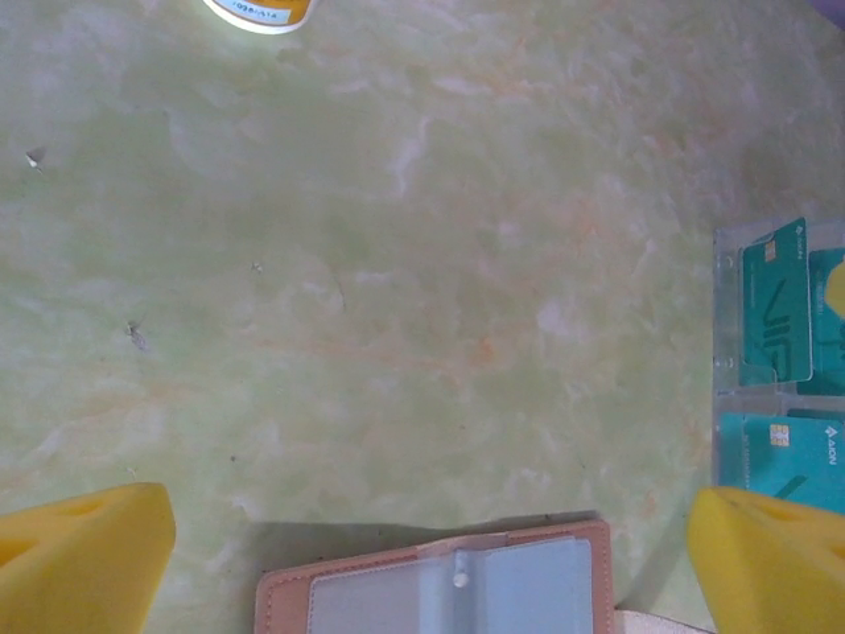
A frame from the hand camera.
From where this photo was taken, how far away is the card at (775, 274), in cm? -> Measured from the camera, the card at (775, 274) is 28.0 cm away.
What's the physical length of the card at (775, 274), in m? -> The length of the card at (775, 274) is about 0.084 m.
